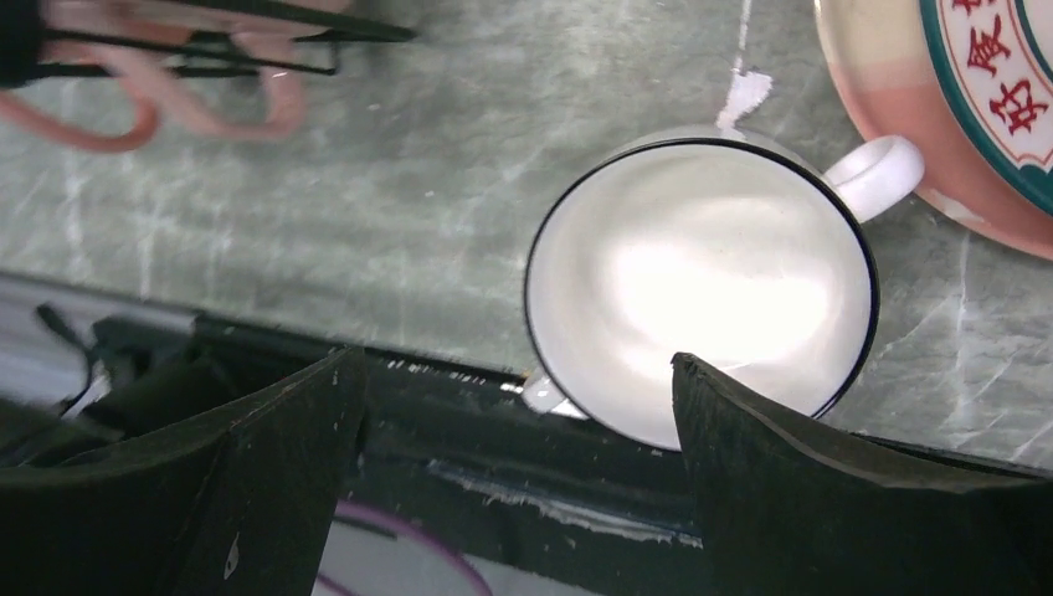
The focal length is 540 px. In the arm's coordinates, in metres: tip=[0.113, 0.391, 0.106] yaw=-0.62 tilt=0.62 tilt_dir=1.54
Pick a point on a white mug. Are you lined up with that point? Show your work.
White mug: pixel (699, 251)
Going straight down, the gripper lands at: (603, 268)
Error right in the image ~ 0.038 m
Error up in the image ~ 0.011 m
Image right, in the arm's axes = (cos(yaw), sin(yaw)) = (cos(-0.62), sin(-0.62)) = (0.814, -0.581)
Image up, in the arm's axes = (-sin(yaw), cos(yaw)) = (0.581, 0.814)
Move = error right * image right + error up * image up = 0.038 * (0.814, -0.581) + 0.011 * (0.581, 0.814) = (0.037, -0.013) m
New position = tip + move = (0.113, 0.391) + (0.037, -0.013) = (0.150, 0.378) m
Distance to move = sqrt(0.037**2 + (-0.013)**2) = 0.039 m
Lined up (within 0.02 m)? 0.039 >= 0.02, so no
